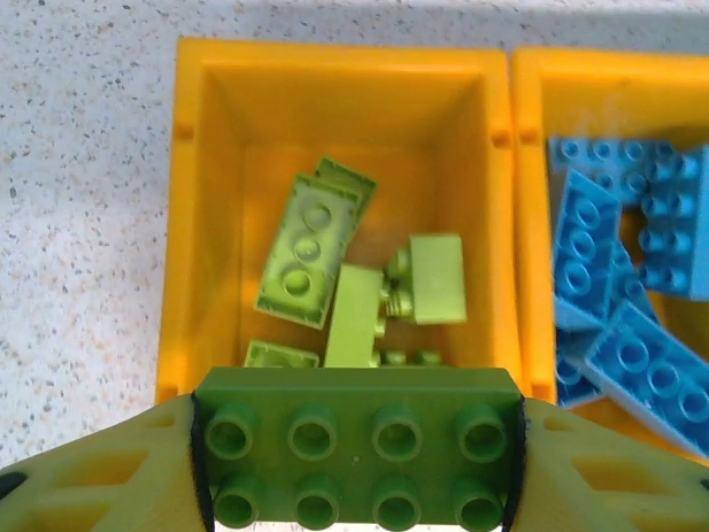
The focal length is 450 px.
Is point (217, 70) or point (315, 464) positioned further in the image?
point (217, 70)

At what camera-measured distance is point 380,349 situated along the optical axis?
0.702ft

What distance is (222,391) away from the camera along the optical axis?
0.284 feet

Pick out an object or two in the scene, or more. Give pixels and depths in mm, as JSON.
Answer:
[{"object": "green two-by-four lego", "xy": [359, 462], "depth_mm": 88}]

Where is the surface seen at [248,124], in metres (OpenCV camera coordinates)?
(-0.048, -0.065, 0.203)

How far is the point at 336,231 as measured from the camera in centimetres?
20.1

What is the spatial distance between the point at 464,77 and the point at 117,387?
0.210 metres

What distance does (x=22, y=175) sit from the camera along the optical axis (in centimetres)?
22.7

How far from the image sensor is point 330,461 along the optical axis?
8.8 cm

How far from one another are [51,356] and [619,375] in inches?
10.25

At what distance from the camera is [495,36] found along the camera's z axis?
0.813 ft

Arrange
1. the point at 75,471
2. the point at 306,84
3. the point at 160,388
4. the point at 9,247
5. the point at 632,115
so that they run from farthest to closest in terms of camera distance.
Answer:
the point at 9,247 → the point at 632,115 → the point at 306,84 → the point at 160,388 → the point at 75,471

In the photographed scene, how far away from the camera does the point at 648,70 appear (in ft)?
0.539

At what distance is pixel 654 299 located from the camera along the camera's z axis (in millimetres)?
225

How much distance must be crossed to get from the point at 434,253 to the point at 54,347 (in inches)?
7.51

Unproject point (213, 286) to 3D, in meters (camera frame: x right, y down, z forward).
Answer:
(-0.054, 0.008, 0.172)

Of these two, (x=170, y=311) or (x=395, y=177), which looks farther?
(x=395, y=177)

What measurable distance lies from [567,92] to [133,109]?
0.209 meters
